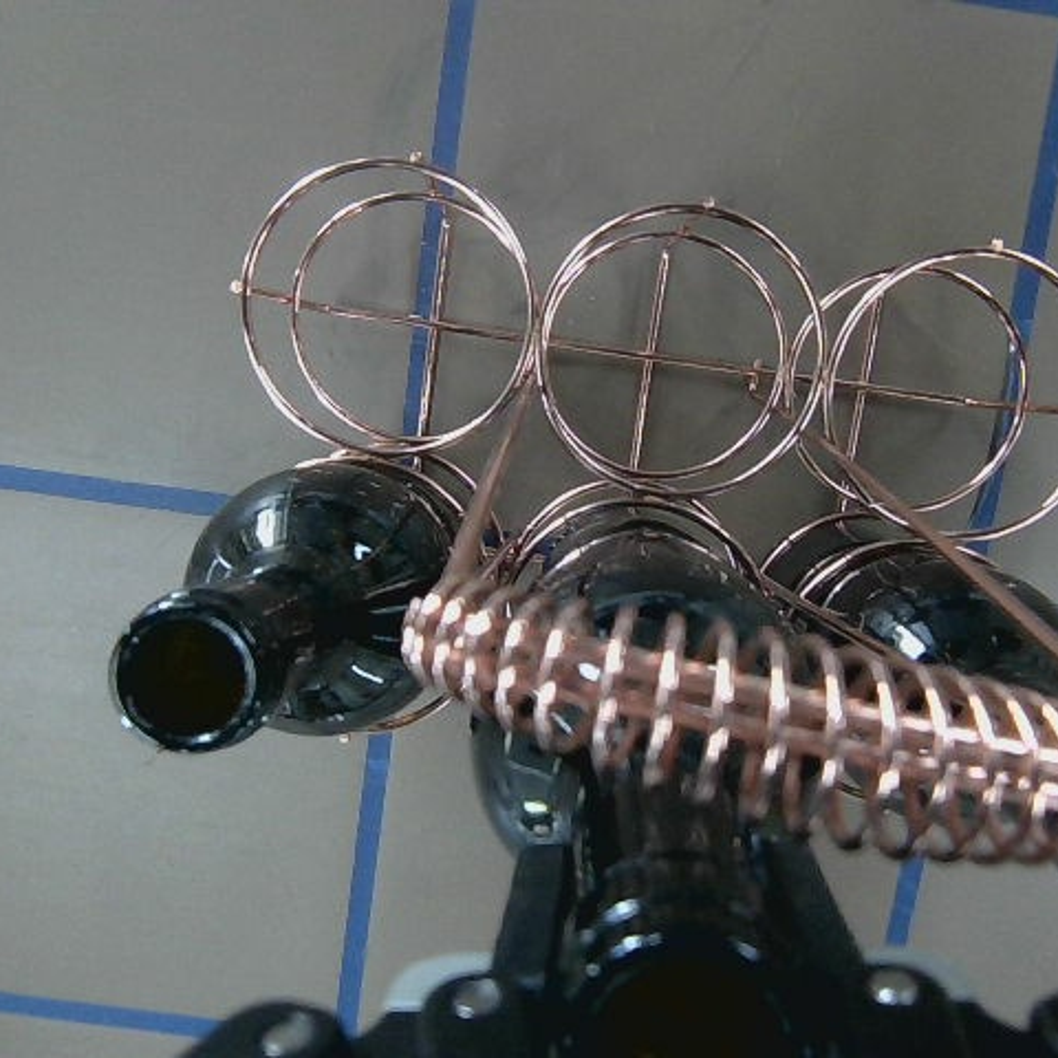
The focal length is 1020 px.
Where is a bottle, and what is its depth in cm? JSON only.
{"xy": [278, 633], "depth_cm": 18.1}
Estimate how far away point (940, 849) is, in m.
0.106
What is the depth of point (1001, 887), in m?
0.451
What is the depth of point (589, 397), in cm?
41.5
